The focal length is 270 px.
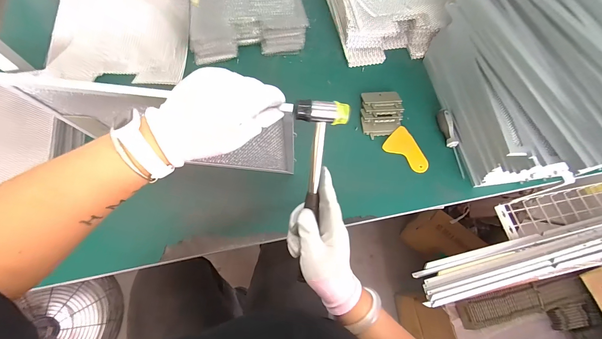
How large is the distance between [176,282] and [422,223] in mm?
918

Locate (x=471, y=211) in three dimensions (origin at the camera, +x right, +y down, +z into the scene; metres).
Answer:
(0.674, 0.165, 1.054)

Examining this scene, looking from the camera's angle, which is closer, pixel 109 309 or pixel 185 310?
pixel 185 310

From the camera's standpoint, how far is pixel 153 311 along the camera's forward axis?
1.896ft

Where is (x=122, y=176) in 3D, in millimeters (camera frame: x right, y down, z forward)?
(-170, 6, 252)

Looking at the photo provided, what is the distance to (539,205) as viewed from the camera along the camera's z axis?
0.738 m

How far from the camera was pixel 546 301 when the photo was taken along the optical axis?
0.816m

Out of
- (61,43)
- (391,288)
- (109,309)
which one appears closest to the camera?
(61,43)

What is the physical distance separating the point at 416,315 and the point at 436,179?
2.170 ft

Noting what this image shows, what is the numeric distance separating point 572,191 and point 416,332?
2.193 ft

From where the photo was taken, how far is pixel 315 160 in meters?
0.321

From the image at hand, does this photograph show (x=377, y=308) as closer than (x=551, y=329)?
Yes

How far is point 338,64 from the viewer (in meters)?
0.644

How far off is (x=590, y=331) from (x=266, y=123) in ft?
3.678

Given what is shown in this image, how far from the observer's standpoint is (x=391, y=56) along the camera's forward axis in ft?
2.199

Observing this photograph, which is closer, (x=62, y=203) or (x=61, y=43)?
(x=62, y=203)

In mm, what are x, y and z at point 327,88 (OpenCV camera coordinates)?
(60, -188, 613)

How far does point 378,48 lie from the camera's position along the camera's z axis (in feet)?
2.123

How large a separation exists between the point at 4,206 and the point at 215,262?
3.318 ft

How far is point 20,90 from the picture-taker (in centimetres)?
31.6

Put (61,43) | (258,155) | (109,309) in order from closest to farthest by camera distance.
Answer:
(258,155) < (61,43) < (109,309)

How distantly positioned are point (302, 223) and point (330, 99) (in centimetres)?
36.0

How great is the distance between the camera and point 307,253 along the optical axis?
1.049 feet
